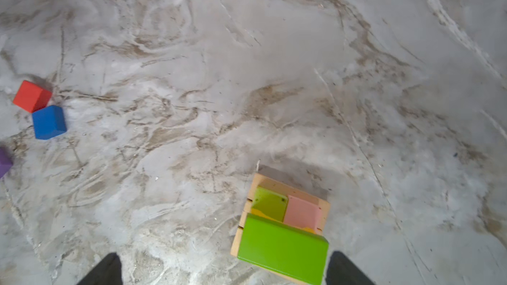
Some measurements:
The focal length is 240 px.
The green block at pixel (282,249) vs the lime bar at pixel (272,203), closer to tool tip? -> the green block
I need the approach-axis distance from the fingertips to the pink bar at pixel (301,212). [centimetres] No need to be exact. Don't use digits. -> ten centimetres
how far sideways is the pink bar at pixel (301,212) from the tool tip
[centimetres] No need to be exact. Don't use digits. -> right by seven centimetres
